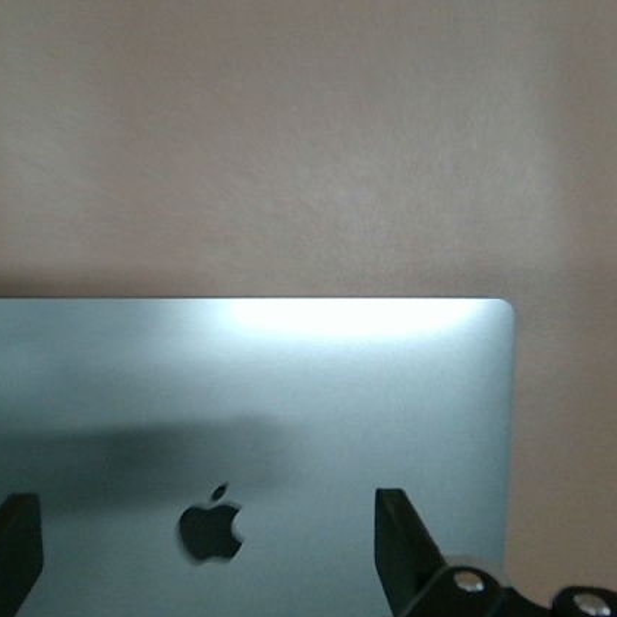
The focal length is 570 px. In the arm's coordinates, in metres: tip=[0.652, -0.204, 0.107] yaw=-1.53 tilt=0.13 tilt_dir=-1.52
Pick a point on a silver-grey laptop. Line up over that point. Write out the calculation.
Silver-grey laptop: pixel (159, 419)
Going straight down, the gripper lands at: (195, 402)
Offset right in the image ≈ -0.017 m
Offset up in the image ≈ -0.007 m
Image right, in the arm's axes = (cos(yaw), sin(yaw)) = (cos(-1.53), sin(-1.53)) = (0.041, -0.999)
Image up, in the arm's axes = (-sin(yaw), cos(yaw)) = (0.999, 0.041)
Move = offset right * image right + offset up * image up = -0.017 * (0.041, -0.999) + (-0.007) * (0.999, 0.041) = (-0.008, 0.017) m
New position = tip + move = (0.652, -0.204) + (-0.008, 0.017) = (0.644, -0.187) m
Length of the move = sqrt((-0.008)^2 + 0.017^2) = 0.019 m
Lined up before the move (within 0.02 m)? 0.019 < 0.02, so yes
